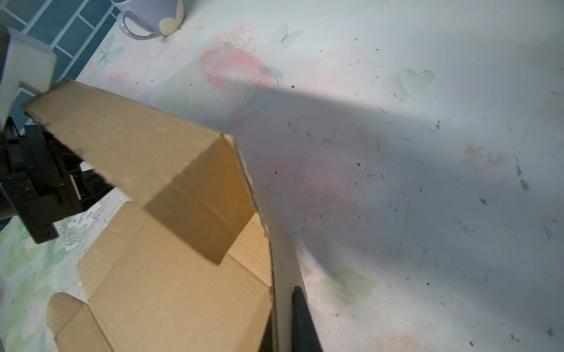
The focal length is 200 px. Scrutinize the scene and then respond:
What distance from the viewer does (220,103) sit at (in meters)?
0.311

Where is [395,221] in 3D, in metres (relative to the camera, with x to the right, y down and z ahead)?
(0.104, 0.034, 0.191)

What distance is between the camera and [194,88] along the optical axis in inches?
13.44

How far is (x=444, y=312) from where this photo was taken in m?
0.162

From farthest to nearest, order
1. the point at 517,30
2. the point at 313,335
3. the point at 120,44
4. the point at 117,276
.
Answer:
the point at 120,44, the point at 117,276, the point at 517,30, the point at 313,335

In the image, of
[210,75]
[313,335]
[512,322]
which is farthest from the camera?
[210,75]

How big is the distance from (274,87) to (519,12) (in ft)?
0.916

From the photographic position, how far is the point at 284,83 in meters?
0.283

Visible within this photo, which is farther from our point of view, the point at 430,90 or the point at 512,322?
the point at 430,90

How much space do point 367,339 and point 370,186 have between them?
130 mm

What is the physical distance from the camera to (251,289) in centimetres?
20.0

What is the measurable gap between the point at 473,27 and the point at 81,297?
1.972ft

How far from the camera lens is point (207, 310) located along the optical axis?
0.211 meters

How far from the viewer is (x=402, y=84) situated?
0.751 ft

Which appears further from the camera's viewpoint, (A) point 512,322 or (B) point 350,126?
(B) point 350,126

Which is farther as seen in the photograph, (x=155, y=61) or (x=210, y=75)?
(x=155, y=61)

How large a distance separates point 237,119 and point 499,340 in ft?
1.105

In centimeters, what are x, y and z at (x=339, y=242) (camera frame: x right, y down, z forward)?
(5.3, 5.5, 20.0)

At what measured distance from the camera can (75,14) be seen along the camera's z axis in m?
0.505

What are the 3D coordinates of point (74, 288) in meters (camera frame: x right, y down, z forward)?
(-0.316, 0.144, 0.294)

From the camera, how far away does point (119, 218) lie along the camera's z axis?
29.7 cm

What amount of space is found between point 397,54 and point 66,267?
0.556 m

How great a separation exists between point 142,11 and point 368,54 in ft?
1.304
